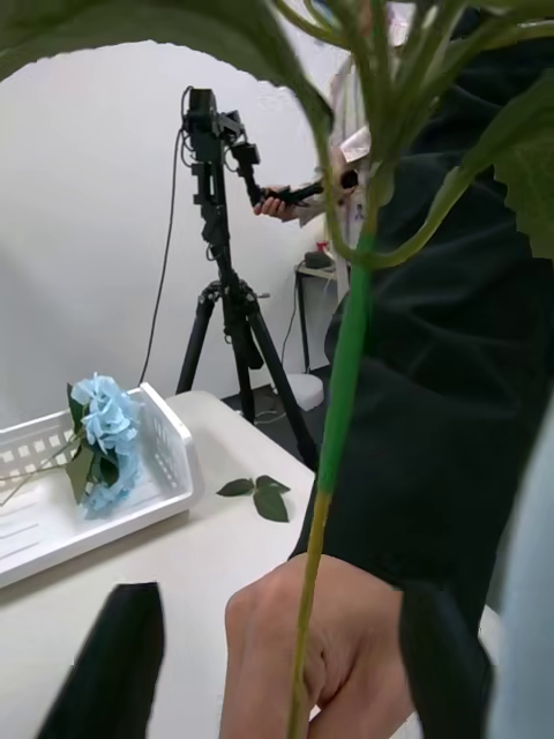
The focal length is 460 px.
<question>Camera distance of point 19,319?</question>
<answer>201.7 centimetres.</answer>
<question>Camera distance of point 27,495?</question>
<answer>74.8 centimetres.</answer>
<question>Camera distance of point 117,583?</question>
<answer>56.2 centimetres.</answer>
<question>Camera distance of point 118,612?</question>
<answer>9.9 centimetres.</answer>
<question>Camera distance of point 195,430?</question>
<answer>90.5 centimetres.</answer>
